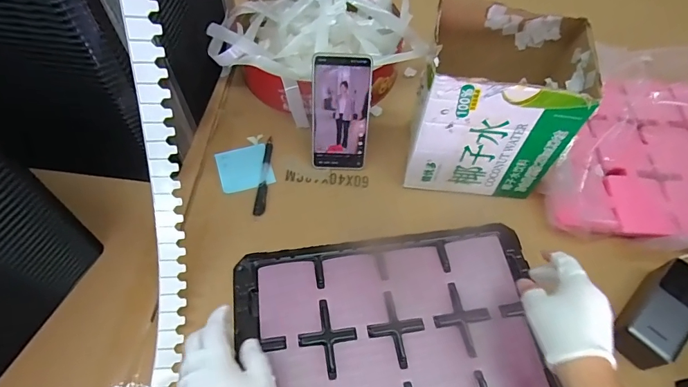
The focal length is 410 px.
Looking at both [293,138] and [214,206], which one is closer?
[214,206]

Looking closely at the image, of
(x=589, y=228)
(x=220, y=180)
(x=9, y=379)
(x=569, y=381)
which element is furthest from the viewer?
(x=220, y=180)

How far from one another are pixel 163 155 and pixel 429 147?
0.311 metres

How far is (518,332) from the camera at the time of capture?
49.2 cm

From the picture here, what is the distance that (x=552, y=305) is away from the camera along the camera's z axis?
1.367 ft

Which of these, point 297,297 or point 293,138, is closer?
point 297,297

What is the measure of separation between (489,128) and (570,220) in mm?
169

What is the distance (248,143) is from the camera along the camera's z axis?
2.086 feet

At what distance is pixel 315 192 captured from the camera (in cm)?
59.6

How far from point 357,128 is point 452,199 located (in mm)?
177

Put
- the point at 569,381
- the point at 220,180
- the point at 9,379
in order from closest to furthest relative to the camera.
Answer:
the point at 569,381, the point at 9,379, the point at 220,180

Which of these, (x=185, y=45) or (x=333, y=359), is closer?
(x=333, y=359)

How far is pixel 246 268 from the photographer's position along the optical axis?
51.3 centimetres

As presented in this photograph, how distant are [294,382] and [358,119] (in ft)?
1.116

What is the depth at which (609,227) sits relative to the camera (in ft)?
1.743

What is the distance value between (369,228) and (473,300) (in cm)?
17.1

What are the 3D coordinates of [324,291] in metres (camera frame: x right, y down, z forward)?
(-0.024, 0.121, 0.512)

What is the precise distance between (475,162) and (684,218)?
29.1 cm

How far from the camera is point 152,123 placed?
1.355ft

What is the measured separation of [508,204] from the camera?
0.595 metres

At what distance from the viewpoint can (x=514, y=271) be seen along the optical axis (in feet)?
1.735

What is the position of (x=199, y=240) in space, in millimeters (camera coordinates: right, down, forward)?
(-185, 61, 531)

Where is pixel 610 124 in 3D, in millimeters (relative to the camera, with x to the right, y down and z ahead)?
(407, -105, 633)
